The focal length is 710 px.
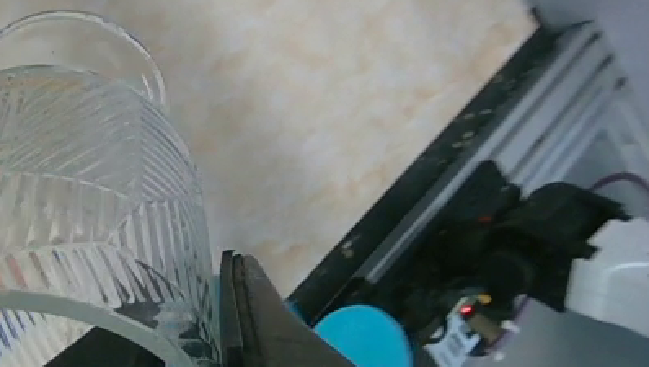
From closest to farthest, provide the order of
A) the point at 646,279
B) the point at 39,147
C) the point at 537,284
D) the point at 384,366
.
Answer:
the point at 39,147, the point at 384,366, the point at 646,279, the point at 537,284

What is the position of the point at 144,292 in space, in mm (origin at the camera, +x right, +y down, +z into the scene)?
(-28, 17, 106)

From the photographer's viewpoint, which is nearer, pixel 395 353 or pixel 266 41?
pixel 395 353

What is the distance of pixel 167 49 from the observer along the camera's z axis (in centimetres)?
50.9

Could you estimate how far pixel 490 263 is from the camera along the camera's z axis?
1.813 feet

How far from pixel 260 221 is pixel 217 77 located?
115 mm

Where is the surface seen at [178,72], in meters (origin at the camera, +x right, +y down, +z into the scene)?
(-0.109, -0.082, 0.513)

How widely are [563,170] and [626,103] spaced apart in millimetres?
129

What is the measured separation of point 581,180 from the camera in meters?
0.77

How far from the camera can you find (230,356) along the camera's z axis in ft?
0.34

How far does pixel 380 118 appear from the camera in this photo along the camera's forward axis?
624 millimetres

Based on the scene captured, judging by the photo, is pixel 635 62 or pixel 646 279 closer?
pixel 646 279

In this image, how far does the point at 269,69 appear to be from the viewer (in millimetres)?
560

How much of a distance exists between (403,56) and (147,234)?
548 millimetres

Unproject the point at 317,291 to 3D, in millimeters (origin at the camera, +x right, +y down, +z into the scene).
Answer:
(-8, 88, 585)

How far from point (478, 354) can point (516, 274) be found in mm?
165

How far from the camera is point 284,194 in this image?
563mm

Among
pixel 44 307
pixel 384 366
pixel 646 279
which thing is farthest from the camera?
pixel 646 279

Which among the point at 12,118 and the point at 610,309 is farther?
the point at 610,309

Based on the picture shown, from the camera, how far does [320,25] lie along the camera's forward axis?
0.59 metres

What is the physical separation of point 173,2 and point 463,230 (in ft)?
0.99

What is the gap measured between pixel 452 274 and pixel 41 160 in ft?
1.73

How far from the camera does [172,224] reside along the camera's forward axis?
0.12m
